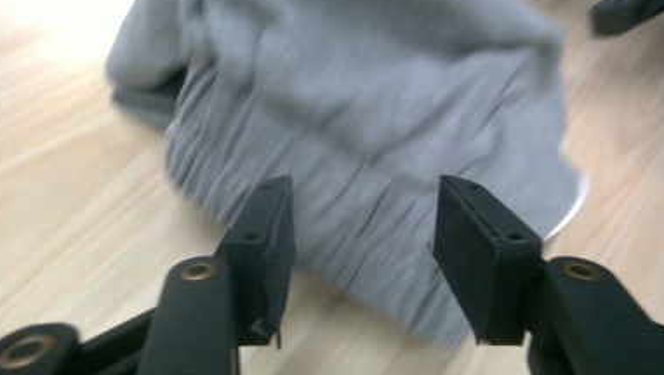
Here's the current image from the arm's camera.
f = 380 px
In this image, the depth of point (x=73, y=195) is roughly 14.7cm.
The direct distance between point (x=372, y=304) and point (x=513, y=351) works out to 6.1cm.
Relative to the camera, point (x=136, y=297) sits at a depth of 13.4cm.
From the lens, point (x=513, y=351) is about 15.0cm away.
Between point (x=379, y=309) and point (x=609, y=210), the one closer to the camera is point (x=379, y=309).
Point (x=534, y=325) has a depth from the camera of 6.9cm.
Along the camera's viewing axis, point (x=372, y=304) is 14.1cm out.
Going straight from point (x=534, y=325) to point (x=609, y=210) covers 15.8cm.
